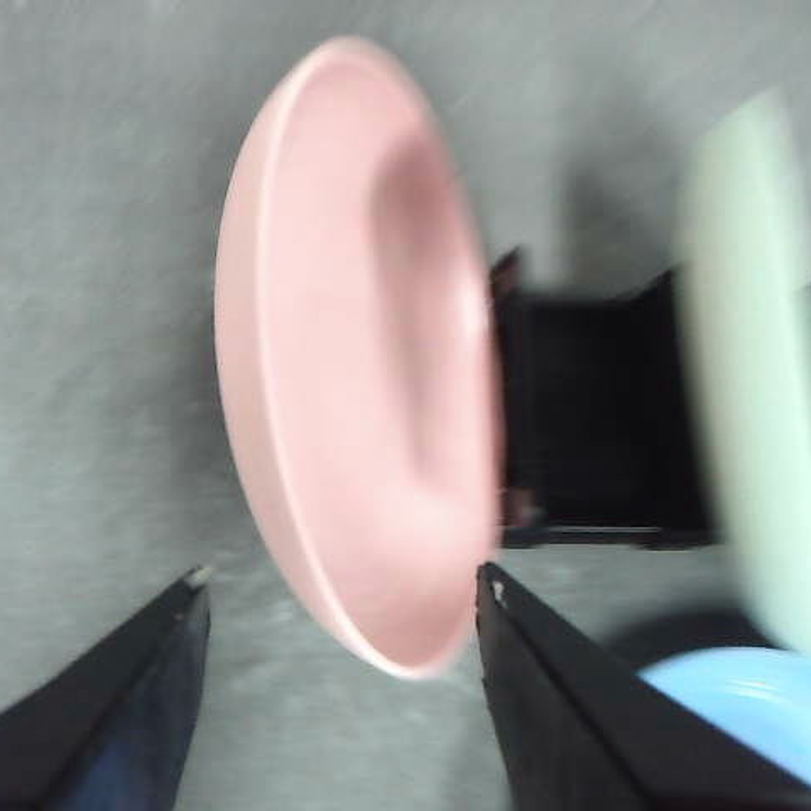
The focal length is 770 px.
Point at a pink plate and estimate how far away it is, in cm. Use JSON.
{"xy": [357, 338], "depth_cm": 29.4}
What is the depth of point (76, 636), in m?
0.316
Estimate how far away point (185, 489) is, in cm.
33.3
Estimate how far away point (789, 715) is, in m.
0.339
